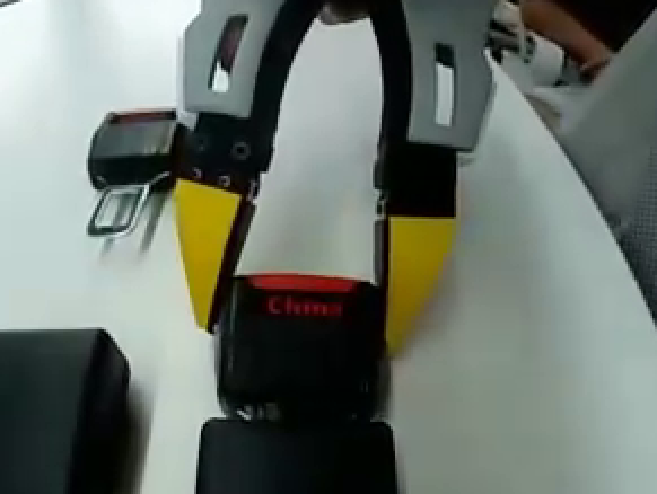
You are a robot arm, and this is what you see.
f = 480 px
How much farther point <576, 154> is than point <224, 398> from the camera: 15.4 centimetres.
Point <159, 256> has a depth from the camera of 19.6 centimetres.
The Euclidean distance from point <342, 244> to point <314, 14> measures 9.8 centimetres.
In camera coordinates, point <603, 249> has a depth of 23.4 centimetres.
